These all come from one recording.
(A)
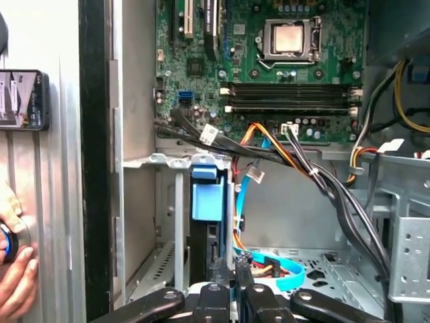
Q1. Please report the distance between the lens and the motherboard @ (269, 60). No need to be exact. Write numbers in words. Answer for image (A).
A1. three hundred thirteen millimetres

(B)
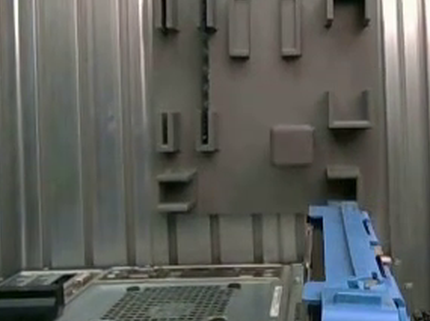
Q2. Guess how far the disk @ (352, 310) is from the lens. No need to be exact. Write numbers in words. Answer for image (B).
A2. one hundred thirty-two millimetres

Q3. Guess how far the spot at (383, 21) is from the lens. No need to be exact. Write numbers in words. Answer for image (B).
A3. five hundred twenty-nine millimetres

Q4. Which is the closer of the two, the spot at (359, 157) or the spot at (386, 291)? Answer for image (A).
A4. the spot at (386, 291)

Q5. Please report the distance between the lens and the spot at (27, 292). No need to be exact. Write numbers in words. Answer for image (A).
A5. three hundred sixty-five millimetres

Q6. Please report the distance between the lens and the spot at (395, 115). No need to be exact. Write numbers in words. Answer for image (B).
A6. five hundred thirty-four millimetres

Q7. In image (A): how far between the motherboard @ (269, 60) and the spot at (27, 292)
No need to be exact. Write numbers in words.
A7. four hundred forty-six millimetres

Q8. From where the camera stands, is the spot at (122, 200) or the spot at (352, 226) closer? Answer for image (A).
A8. the spot at (122, 200)

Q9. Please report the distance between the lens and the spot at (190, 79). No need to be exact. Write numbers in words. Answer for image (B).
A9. five hundred fifty-three millimetres

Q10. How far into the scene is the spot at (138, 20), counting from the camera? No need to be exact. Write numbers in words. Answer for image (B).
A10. five hundred sixty-seven millimetres

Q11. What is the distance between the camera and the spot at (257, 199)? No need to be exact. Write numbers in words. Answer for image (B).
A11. five hundred fifty-four millimetres

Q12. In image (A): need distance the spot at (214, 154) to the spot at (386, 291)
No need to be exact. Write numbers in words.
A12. one hundred ninety millimetres

